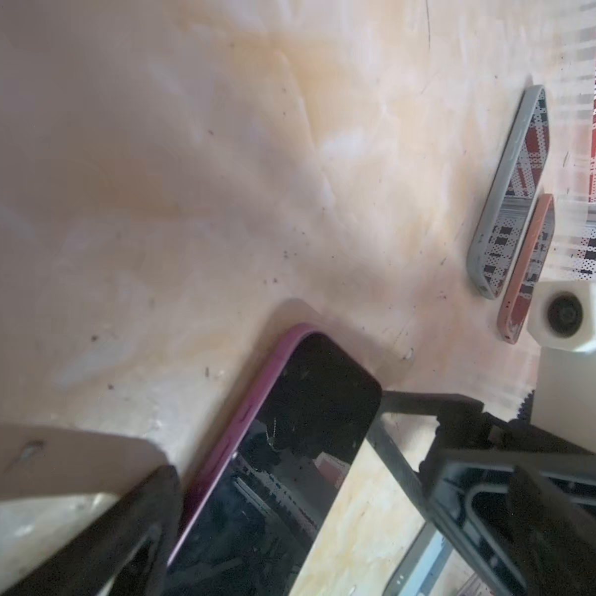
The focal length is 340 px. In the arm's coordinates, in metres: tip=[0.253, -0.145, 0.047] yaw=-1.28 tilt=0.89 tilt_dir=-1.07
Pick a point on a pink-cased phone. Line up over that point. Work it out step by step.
Pink-cased phone: pixel (226, 445)
Spot straight below the gripper: (273, 440)
Error right in the picture: about -0.014 m
Error up in the picture: about 0.004 m
Picture right, in the arm's axes = (cos(yaw), sin(yaw)) = (cos(-1.28), sin(-1.28)) = (0.287, -0.958)
Picture up, in the arm's axes = (-sin(yaw), cos(yaw)) = (0.958, 0.287)
Move = error right * picture right + error up * picture up = -0.014 * (0.287, -0.958) + 0.004 * (0.958, 0.287) = (0.000, 0.015) m
Goal = tip + move = (0.253, -0.145) + (0.000, 0.015) = (0.253, -0.130) m
Distance to move = sqrt(0.000^2 + 0.015^2) = 0.015 m
Lined up before the move (within 0.02 m)? 0.015 < 0.02, so yes
